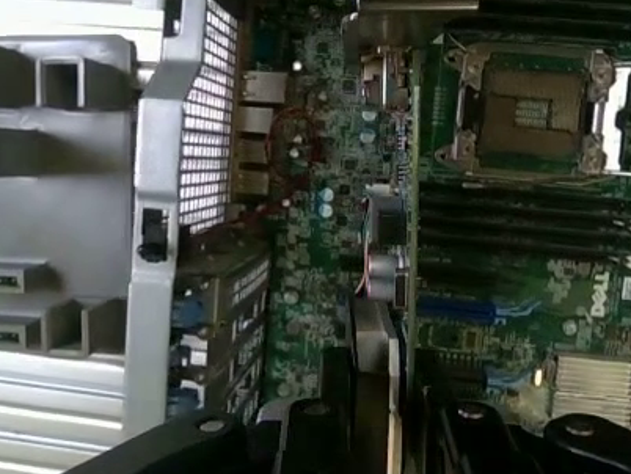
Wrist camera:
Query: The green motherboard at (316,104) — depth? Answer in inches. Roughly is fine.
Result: 14
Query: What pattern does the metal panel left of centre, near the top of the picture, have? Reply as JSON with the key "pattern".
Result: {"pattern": "grid of small holes"}
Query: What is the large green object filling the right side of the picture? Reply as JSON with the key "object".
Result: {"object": "motherboard"}
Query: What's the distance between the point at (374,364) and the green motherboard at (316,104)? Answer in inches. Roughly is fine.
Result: 10
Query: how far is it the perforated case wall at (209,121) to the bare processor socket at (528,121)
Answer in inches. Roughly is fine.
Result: 7
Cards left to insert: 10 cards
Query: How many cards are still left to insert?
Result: 10 cards
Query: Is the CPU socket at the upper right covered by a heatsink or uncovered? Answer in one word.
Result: Uncovered
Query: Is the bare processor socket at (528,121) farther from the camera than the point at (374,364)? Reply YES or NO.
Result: YES
